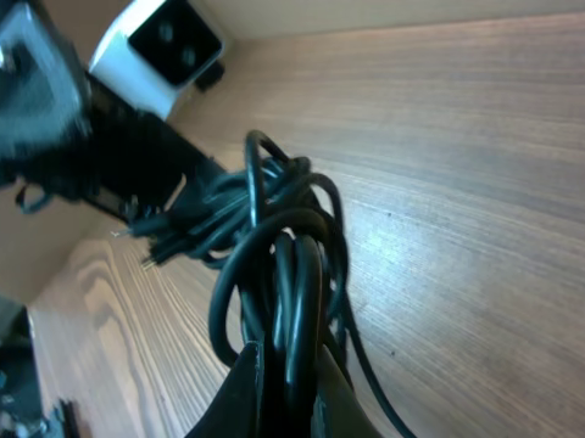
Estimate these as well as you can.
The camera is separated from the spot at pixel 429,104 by 465 mm.
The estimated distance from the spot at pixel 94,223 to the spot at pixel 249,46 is 536 mm.
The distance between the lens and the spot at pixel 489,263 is 328 mm.
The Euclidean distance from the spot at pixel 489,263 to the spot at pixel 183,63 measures 278 mm.
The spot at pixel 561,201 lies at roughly 320 mm from the camera.
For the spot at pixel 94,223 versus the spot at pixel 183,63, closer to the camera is the spot at pixel 183,63.
